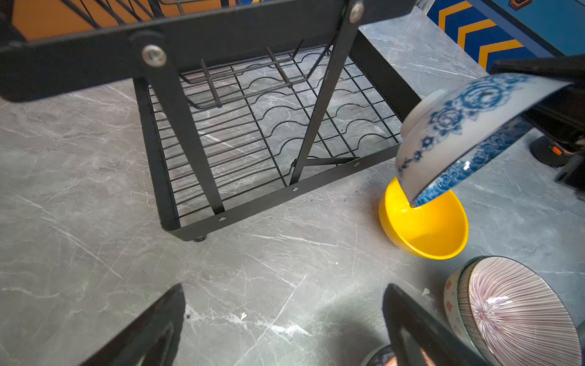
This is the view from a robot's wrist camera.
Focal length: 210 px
Q: Suppose the image were accidentally flipped left-to-right. On which side of centre would the pinkish striped bowl located at (x=516, y=319) then be, left or right?
A: Left.
Q: If an object sitting exactly at the photo's centre swapped places with the yellow bowl located at (x=427, y=230), which way would the yellow bowl located at (x=427, y=230) move, right or left?
A: Left.
